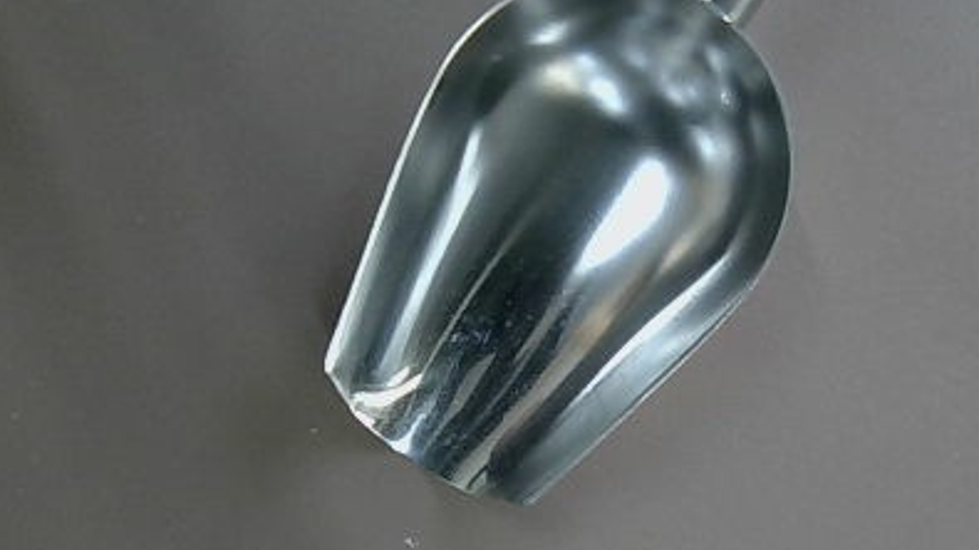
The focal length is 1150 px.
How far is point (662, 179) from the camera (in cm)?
30.4
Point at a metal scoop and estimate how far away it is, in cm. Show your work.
Location: (578, 216)
Endpoints: (439, 71), (782, 208)
Span in pixels = √((782 − 439)² + (208 − 71)²) = 369 px
Actual span ≈ 9.4 cm
Distance from the camera = focal length × actual span / span in pixels = 1150 × 9.4 / 369 = 29.3 cm
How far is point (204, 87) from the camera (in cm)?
32.5
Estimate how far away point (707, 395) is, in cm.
33.6
